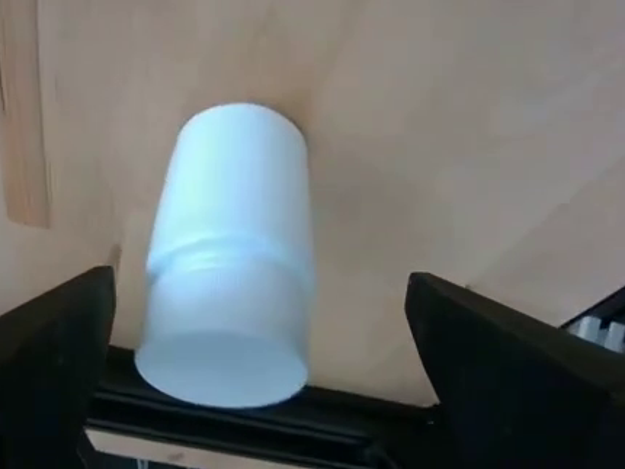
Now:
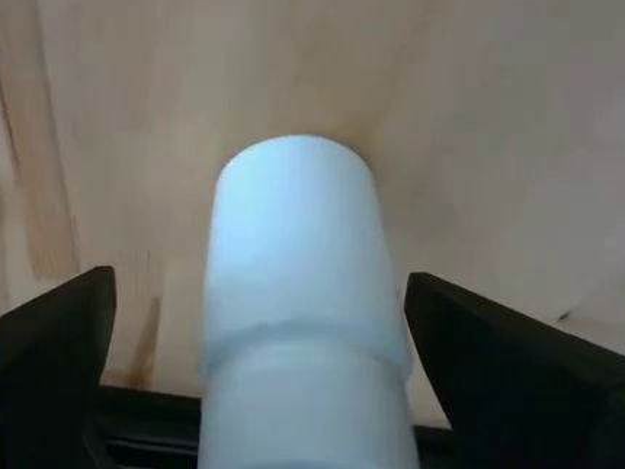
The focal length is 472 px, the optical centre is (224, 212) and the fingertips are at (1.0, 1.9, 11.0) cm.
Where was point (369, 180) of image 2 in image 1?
[302, 148]
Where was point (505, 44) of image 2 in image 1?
[417, 42]
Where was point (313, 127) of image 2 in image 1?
[261, 98]
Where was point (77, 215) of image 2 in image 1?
[52, 161]
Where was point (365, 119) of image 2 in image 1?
[304, 92]
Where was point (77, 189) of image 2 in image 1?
[55, 138]
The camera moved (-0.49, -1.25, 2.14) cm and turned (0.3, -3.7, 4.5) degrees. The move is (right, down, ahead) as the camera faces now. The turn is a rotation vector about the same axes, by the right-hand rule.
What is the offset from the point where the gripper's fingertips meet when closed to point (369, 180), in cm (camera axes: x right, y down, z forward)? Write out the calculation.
Same point in image 1: (302, 148)
Lens distortion: small
Without the rotation = (302, 148) rotated by (-0.3, 3.7, -4.5) degrees = (328, 143)
Disparity in x = 328 − 369 = -41 px
Pixels from centre = 328 − 224 = 104 px
Depth = (focal length × move right − pixels from centre × move ahead) / disparity = (472 × (-0.49) − 104 × 2.14) / (-41) = (-231.28 − 222.56) / (-41) = -453.84 / (-41) = 11.1 cm
Right of the camera = (x − centre x) × depth / focal length = (369 − 224) × 11.1 / 472 = 3.4 cm
Down from the camera = (y − centre y) × depth / focal length = (180 − 212) × 11.1 / 472 = -0.8 cm
From the fingertips = (right, down, depth) − fingertips = (3.4, -0.8, 11.1) − (1.0, 1.9, 11.0) = (2.4, -2.7, 0.1) cm
Between the fingers? no
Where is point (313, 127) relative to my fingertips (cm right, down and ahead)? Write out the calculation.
Same point in image 1: (261, 98)
Lens distortion: small
Without the rotation = (261, 98) rotated by (-0.3, 3.7, -4.5) degrees = (283, 96)
Disparity in y = 96 − 127 = -31 px
Pixels from centre = 96 − 212 = -116 px
Depth = (focal length × move down − pixels from centre × move ahead) / disparity = (472 × (-1.25) − (-116) × 2.14) / (-31) = (-590 − (-248.24)) / (-31) = -341.76 / (-31) = 11.0 cm
Right of the camera = (x − centre x) × depth / focal length = (313 − 224) × 11.0 / 472 = 2.1 cm
Down from the camera = (y − centre y) × depth / focal length = (127 − 212) × 11.0 / 472 = -2.0 cm
From the fingertips = (right, down, depth) − fingertips = (2.1, -2.0, 11.0) − (1.0, 1.9, 11.0) = (1.1, -3.9, 0.0) cm
Between the fingers? no
